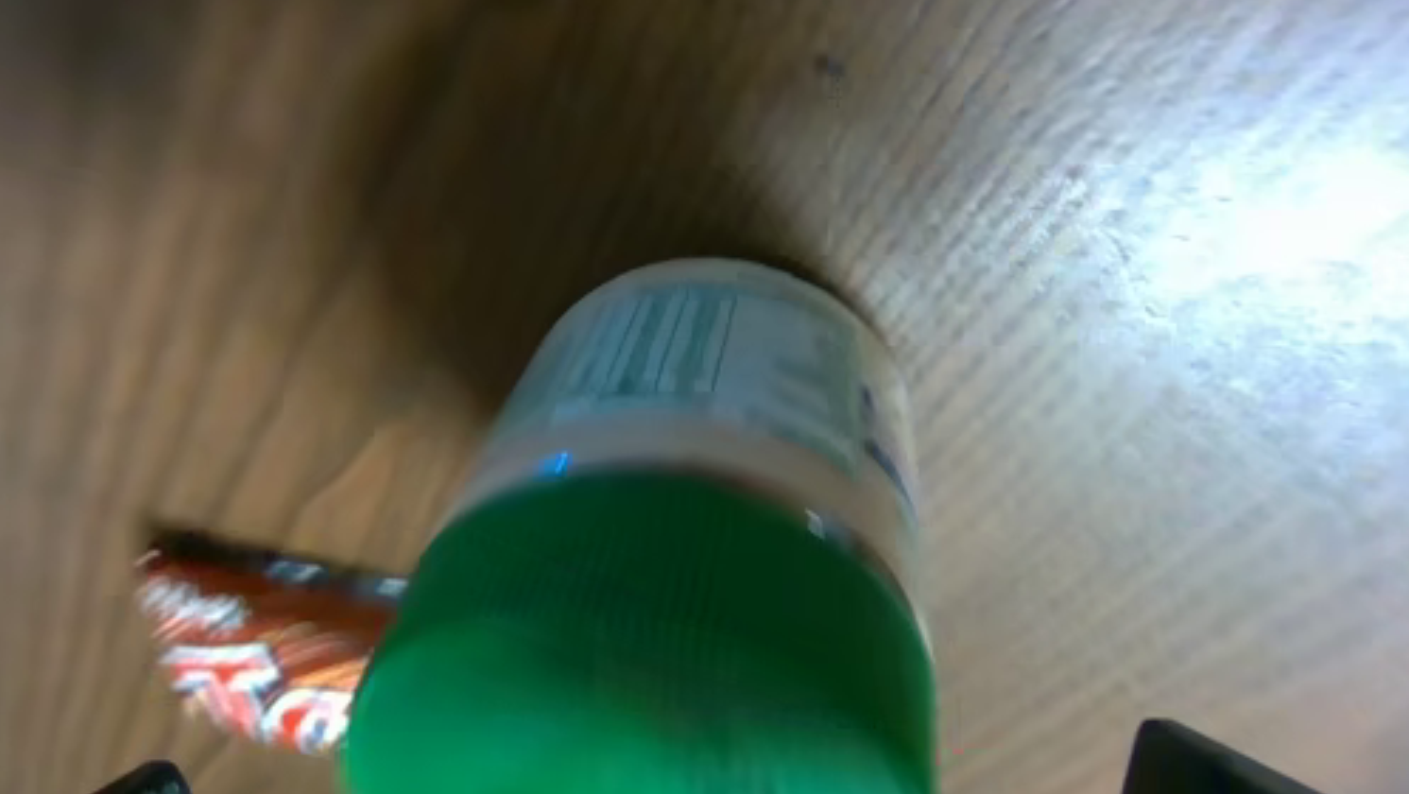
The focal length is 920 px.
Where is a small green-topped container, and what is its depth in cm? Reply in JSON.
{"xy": [636, 744], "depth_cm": 9.3}
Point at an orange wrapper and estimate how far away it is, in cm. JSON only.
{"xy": [270, 619], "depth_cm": 20.0}
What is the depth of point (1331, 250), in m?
0.128
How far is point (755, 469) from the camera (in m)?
0.102
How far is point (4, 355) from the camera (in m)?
0.192
